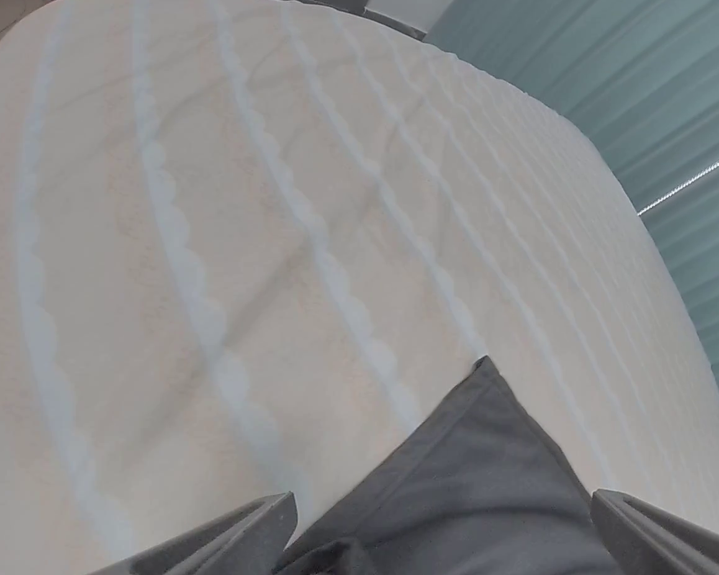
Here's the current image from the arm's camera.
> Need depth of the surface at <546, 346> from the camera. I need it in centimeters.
roughly 25 centimetres
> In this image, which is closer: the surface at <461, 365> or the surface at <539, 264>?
the surface at <461, 365>
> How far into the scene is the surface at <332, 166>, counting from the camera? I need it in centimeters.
roughly 24 centimetres
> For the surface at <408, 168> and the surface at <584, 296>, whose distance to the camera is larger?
the surface at <584, 296>
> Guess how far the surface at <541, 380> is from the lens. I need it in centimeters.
roughly 23 centimetres
